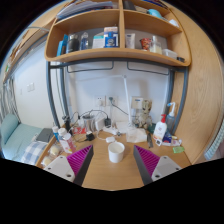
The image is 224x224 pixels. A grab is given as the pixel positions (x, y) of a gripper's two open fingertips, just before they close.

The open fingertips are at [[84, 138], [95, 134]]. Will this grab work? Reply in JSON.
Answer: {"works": true}

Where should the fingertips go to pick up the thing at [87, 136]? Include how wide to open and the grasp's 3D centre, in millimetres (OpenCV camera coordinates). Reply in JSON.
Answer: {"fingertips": [[83, 137], [96, 135]], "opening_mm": 84, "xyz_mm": [-144, 163, 544]}

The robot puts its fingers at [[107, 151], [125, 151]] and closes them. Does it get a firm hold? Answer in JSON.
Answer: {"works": true}

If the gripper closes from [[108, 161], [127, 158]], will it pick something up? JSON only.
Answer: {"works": false, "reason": "slips"}

